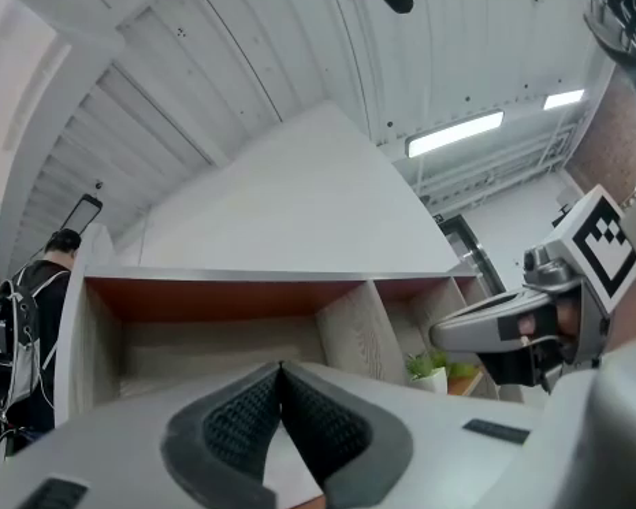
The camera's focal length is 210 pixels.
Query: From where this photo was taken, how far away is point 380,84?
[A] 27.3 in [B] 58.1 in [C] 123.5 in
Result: [B]
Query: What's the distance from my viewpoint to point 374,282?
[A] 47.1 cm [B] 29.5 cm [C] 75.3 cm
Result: [B]
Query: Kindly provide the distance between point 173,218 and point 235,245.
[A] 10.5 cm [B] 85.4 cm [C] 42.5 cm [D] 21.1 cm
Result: [B]
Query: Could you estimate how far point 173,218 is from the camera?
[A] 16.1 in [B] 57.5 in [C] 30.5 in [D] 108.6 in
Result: [B]
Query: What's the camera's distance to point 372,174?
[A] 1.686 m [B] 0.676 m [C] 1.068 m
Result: [C]
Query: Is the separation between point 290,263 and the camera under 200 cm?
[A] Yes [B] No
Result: [A]
